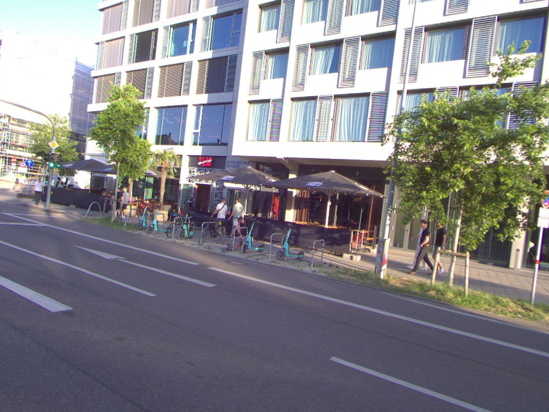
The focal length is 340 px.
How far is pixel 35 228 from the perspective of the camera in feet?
37.9

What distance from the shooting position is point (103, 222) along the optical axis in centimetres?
1603

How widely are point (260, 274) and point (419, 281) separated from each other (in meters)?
5.00

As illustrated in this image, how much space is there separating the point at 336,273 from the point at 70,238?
8.38 meters

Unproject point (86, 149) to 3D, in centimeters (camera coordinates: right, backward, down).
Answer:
(-2994, -5314, -863)

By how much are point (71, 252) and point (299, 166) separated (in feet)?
49.1

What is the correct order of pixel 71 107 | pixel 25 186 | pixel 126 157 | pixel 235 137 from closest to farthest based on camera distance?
1. pixel 126 157
2. pixel 235 137
3. pixel 25 186
4. pixel 71 107

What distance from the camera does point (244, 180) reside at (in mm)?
16990

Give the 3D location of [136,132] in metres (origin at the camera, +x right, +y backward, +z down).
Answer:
(-6.95, -16.89, -3.55)

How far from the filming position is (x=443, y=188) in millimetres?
8889

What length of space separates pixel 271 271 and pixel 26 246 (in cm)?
624

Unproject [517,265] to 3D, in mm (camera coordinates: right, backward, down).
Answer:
(10612, -15116, 2514)

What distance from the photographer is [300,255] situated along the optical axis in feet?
39.3

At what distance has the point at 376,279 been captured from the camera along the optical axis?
954 cm

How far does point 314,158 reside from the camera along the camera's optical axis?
18286 mm

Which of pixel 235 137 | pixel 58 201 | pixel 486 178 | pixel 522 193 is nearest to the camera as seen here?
pixel 522 193

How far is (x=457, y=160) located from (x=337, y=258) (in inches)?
235

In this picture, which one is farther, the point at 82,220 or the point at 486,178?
the point at 82,220

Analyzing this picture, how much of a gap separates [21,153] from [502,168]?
212 feet

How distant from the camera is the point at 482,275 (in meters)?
12.6

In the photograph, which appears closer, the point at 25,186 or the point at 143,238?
the point at 143,238

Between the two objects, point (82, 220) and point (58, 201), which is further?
point (58, 201)

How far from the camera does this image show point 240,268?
370 inches
